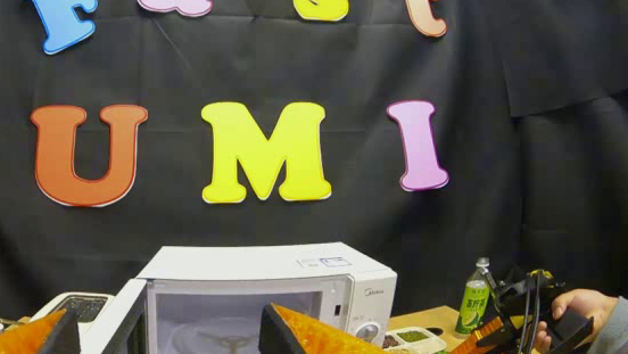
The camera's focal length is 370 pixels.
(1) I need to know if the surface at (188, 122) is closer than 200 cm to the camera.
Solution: Yep
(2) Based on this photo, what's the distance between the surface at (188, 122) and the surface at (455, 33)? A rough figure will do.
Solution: 102 cm
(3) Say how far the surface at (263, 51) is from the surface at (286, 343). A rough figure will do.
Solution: 99 cm
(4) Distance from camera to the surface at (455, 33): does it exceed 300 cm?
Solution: Nope
